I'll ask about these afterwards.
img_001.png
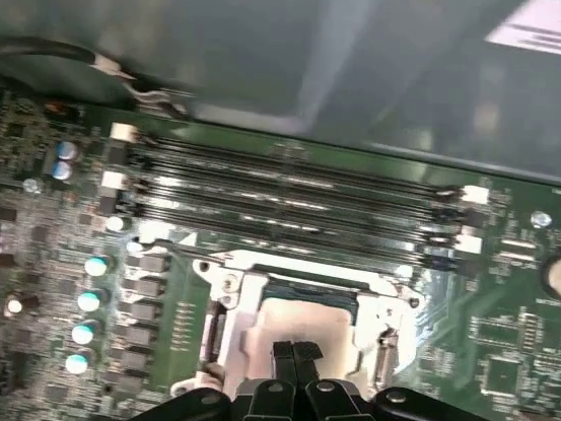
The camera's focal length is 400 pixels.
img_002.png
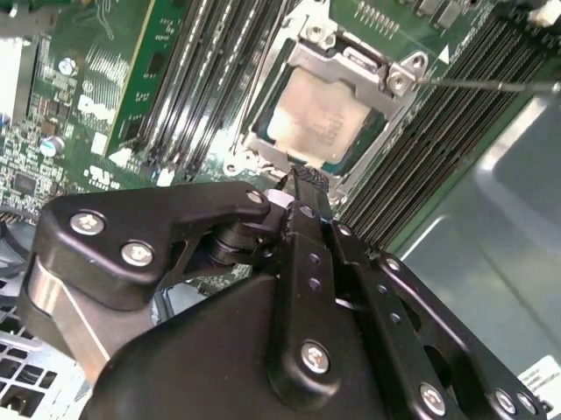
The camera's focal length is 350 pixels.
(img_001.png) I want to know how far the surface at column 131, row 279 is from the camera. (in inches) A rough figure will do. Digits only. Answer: 7
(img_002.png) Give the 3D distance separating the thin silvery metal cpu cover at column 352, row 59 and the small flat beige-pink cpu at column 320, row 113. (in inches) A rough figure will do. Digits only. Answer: 1
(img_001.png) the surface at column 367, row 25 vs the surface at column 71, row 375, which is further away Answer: surface at column 71, row 375
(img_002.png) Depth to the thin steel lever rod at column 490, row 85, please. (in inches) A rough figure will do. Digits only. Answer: 7
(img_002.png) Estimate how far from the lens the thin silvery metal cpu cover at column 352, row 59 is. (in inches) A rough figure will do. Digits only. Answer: 6
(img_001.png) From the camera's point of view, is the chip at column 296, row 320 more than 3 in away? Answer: yes
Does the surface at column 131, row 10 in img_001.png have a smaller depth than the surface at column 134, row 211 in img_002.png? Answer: no
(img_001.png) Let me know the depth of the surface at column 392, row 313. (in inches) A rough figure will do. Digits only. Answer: 7
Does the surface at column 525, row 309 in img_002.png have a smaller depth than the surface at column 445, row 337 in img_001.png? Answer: yes
